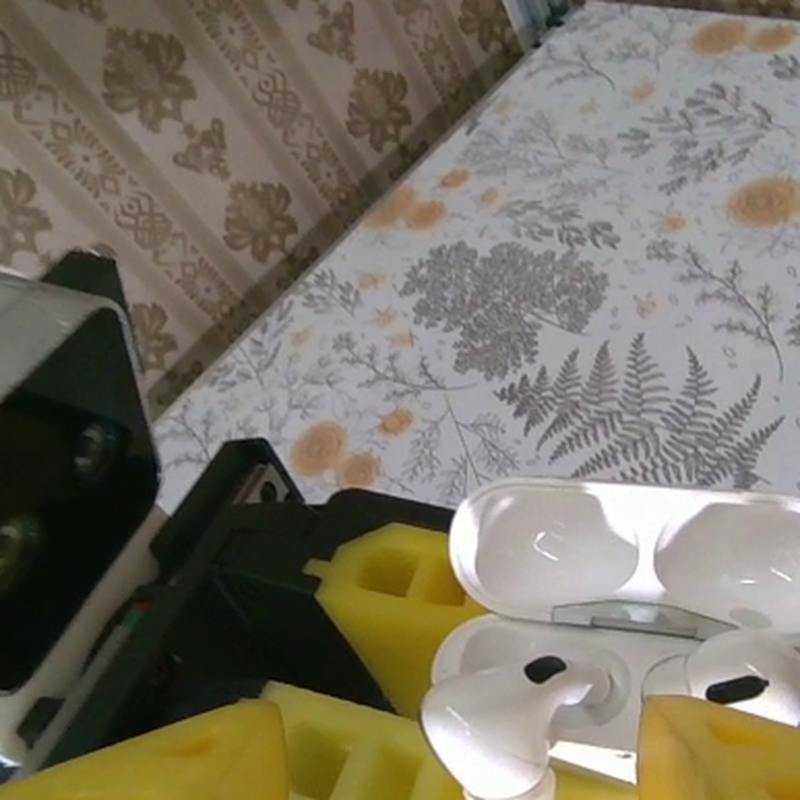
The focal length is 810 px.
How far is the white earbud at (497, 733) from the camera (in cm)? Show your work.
Physical size ≈ 1.7 cm
Opposite edges: (425, 700), (549, 757)
Size in pixels = √((549 - 425)² + (757 - 700)²) = 136 px
Distance = focal length × physical size / size in pixels = 810 × 1.7 / 136 = 10.1 cm
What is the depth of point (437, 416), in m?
0.48
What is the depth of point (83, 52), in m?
0.54
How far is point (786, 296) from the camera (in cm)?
42.5
